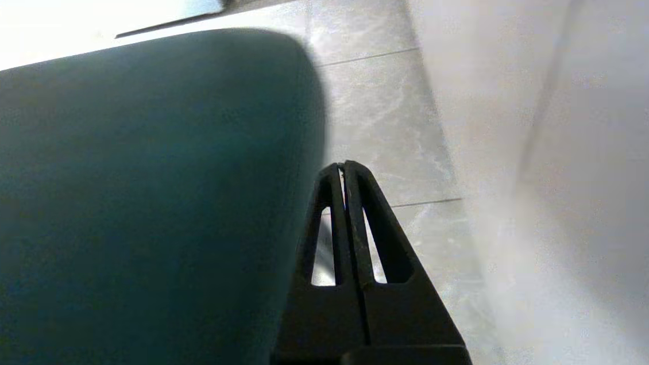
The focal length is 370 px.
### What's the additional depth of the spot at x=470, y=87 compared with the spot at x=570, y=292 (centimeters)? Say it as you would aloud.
twenty-four centimetres

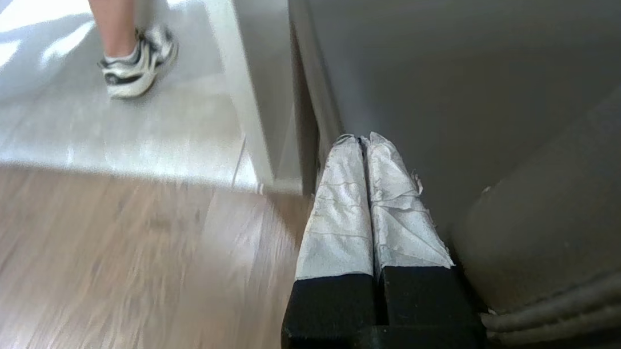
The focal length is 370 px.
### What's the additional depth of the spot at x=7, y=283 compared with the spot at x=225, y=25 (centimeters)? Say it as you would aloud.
twenty-eight centimetres

